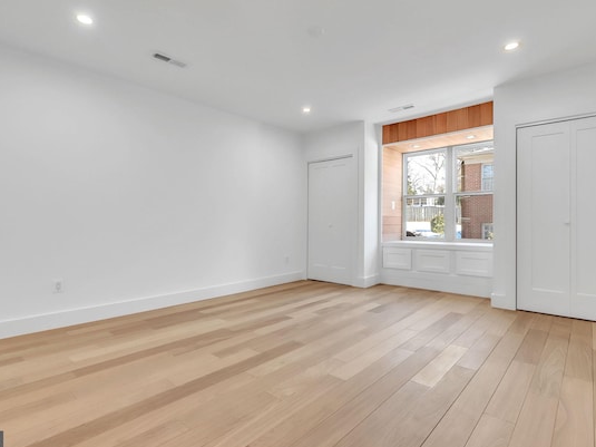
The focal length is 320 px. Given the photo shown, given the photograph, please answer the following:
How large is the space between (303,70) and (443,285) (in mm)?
3601

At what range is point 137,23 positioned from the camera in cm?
257

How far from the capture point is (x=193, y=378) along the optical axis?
2.14 metres

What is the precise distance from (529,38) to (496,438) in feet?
10.4

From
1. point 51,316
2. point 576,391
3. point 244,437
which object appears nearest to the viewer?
point 244,437

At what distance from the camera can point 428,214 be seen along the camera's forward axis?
5683 millimetres

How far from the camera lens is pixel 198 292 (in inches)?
168

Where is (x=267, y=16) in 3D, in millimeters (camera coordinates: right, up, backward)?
(-243, 1638, -2532)

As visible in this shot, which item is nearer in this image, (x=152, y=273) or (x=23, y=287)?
(x=23, y=287)

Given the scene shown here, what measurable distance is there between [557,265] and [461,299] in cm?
115

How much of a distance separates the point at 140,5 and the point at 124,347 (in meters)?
2.69

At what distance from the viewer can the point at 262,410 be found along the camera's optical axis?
5.85 feet

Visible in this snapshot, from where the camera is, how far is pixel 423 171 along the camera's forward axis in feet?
18.9

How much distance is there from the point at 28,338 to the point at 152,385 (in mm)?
1647

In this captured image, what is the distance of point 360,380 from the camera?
216 centimetres

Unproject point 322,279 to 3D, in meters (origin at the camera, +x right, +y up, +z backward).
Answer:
(0.42, -0.98, -5.80)

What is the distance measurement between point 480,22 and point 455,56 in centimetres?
55

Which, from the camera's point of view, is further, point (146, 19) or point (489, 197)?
point (489, 197)

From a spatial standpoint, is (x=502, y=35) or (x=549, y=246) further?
(x=549, y=246)

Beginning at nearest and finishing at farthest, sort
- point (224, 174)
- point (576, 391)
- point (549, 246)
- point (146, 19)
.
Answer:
point (576, 391) < point (146, 19) < point (549, 246) < point (224, 174)

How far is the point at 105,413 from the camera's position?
1.72m

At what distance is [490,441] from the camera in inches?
62.3

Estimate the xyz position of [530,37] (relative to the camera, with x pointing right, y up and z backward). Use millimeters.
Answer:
(2025, 1627, -2915)
